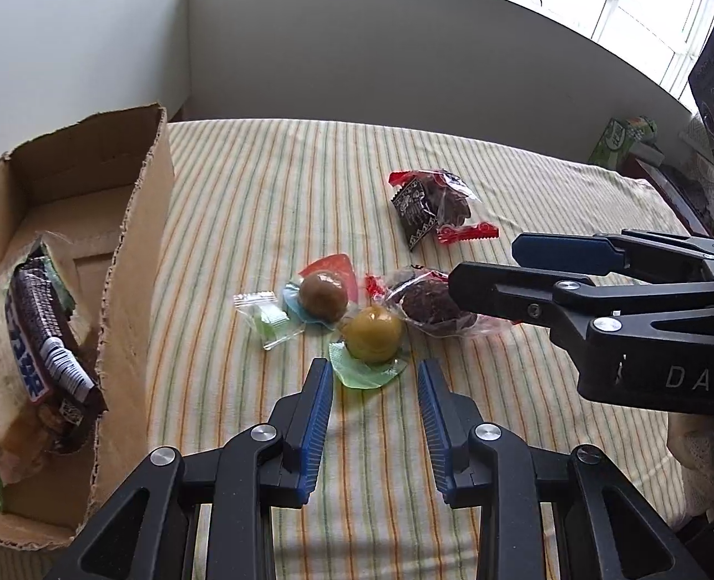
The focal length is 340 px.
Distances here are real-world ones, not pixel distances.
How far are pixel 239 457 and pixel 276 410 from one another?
0.074 ft

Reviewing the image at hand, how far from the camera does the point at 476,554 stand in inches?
4.38

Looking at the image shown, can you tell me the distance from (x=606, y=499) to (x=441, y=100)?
0.803 meters

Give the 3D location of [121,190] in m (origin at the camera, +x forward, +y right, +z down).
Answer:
(0.214, -0.187, -0.076)

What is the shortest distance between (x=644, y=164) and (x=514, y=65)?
0.474m

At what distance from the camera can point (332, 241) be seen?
215mm

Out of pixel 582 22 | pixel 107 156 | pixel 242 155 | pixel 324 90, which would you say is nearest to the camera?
pixel 107 156

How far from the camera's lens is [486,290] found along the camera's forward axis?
11.8cm

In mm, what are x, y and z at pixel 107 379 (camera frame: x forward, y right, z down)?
(85, -80, 29)

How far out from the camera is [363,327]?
0.161 m

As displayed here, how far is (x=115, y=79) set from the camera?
314mm

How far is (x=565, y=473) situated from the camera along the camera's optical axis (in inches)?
2.39

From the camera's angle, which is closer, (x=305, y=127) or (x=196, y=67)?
(x=305, y=127)

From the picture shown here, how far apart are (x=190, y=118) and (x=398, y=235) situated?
2.276 ft

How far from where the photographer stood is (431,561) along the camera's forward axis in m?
0.109

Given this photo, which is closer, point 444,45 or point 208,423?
point 208,423

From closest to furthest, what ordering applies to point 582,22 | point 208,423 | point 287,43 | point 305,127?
point 208,423 < point 305,127 < point 287,43 < point 582,22

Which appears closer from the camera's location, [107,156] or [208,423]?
[208,423]

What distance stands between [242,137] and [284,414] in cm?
26.7

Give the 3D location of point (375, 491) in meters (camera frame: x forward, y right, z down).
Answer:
(0.127, 0.007, 0.086)

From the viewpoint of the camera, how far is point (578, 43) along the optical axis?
0.527 metres

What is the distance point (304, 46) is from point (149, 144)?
526mm

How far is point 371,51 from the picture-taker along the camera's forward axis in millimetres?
580
